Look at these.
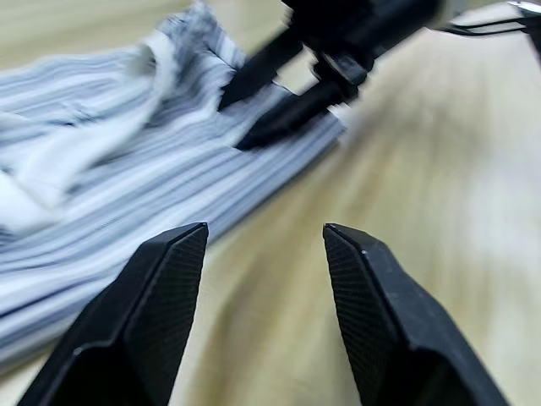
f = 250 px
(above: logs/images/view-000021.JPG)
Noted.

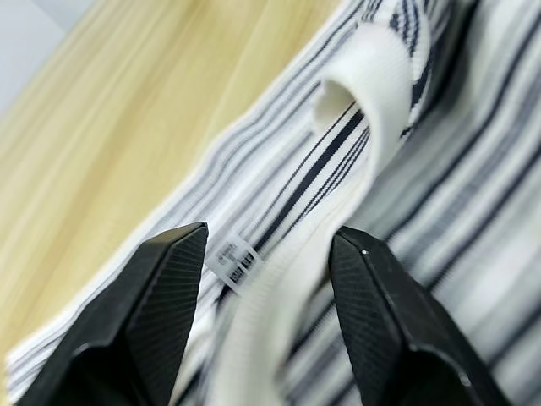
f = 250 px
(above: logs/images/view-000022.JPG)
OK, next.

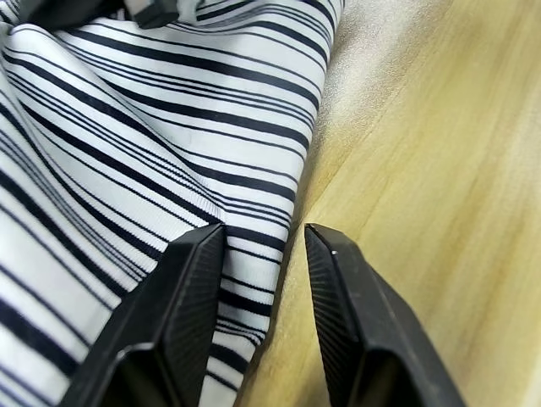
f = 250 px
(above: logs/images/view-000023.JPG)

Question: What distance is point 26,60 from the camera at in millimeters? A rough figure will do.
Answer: 103 millimetres

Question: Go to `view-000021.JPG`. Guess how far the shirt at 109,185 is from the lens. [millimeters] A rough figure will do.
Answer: 148 millimetres

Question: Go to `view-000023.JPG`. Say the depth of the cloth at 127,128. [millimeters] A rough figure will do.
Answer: 98 millimetres

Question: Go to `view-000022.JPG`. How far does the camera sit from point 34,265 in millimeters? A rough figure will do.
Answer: 194 millimetres

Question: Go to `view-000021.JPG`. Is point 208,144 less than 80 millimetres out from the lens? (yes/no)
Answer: no

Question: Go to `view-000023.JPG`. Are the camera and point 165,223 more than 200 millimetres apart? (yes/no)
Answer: no

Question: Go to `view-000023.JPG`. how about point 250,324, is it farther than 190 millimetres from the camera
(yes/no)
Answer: no

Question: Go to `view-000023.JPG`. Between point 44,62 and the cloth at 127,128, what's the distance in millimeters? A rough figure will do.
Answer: 47 millimetres

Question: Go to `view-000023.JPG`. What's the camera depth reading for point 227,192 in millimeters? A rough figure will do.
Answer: 99 millimetres

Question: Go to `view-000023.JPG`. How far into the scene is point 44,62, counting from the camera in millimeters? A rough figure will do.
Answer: 102 millimetres

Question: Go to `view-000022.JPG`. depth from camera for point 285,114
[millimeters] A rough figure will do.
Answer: 142 millimetres

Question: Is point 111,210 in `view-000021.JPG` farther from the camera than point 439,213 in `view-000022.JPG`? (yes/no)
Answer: yes

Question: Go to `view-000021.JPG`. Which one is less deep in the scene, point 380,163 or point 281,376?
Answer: point 281,376

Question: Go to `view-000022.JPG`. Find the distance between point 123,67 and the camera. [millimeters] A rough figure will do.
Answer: 309 millimetres

